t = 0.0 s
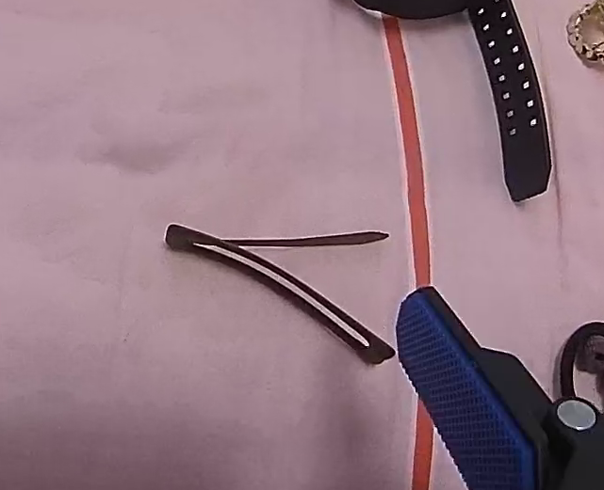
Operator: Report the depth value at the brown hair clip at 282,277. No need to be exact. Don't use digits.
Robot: One hundred sixty-three millimetres.
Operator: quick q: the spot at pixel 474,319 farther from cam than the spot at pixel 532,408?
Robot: Yes.
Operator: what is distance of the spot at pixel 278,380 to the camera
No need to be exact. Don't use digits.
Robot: One hundred fifty-seven millimetres.
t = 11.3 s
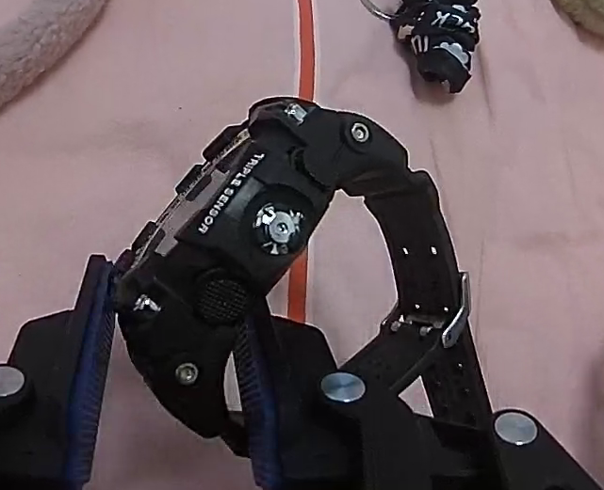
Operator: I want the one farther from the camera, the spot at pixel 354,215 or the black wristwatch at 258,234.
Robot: The spot at pixel 354,215.
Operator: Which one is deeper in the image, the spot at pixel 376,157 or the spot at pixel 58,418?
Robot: The spot at pixel 376,157.
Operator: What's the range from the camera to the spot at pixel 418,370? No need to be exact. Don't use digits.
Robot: One hundred twenty-two millimetres.
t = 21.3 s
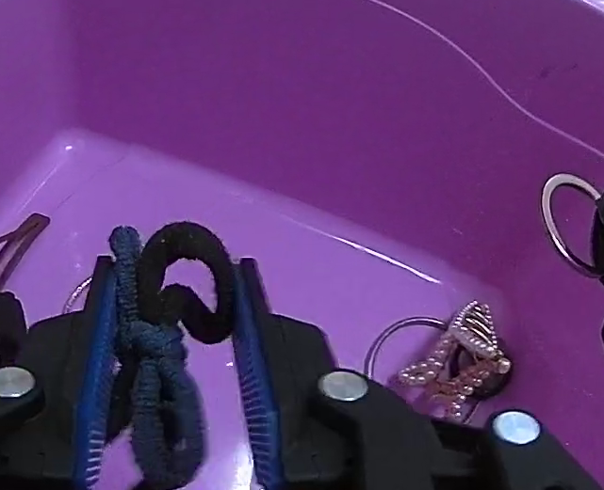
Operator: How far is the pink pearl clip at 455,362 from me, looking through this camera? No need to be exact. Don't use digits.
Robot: Three hundred four millimetres.
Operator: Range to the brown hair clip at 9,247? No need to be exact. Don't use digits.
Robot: Two hundred ninety millimetres.
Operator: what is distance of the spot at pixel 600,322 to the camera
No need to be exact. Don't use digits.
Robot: Two hundred fifty-two millimetres.
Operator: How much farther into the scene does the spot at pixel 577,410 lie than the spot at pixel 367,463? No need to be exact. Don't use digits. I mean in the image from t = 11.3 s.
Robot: One hundred thirty-three millimetres.
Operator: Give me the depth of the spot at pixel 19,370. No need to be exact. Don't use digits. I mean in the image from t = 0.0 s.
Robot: One hundred thirty-eight millimetres.
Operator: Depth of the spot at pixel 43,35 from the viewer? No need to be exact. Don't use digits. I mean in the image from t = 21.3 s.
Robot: Two hundred sixty-seven millimetres.
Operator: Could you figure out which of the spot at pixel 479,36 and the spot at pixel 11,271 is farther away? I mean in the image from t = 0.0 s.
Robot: The spot at pixel 479,36.
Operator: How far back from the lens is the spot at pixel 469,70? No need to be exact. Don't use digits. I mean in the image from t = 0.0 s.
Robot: Two hundred three millimetres.
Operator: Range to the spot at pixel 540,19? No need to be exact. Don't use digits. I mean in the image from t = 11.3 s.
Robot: Two hundred sixty-eight millimetres.
